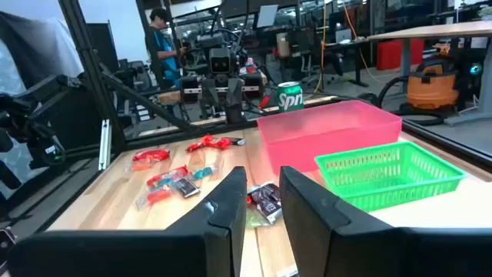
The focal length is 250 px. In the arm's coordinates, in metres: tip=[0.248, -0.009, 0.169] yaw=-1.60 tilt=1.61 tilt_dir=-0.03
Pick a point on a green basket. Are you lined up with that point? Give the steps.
Green basket: pixel (383, 176)
Spot straight below the gripper: below the picture
Error right in the picture ≈ 0.182 m
Error up in the picture ≈ 0.255 m
Picture right, in the arm's axes = (cos(yaw), sin(yaw)) = (cos(-1.60), sin(-1.60)) = (-0.029, -1.000)
Picture up, in the arm's axes = (-sin(yaw), cos(yaw)) = (1.000, -0.029)
Move = error right × picture right + error up × picture up = 0.182 × (-0.029, -1.000) + 0.255 × (1.000, -0.029) = (0.250, -0.189) m
Target = tip + move = (0.248, -0.009) + (0.250, -0.189) = (0.498, -0.198) m
Distance to move = √(0.250² + (-0.189)²) = 0.313 m
Lined up (within 0.02 m)? 0.313 ≥ 0.02, so no
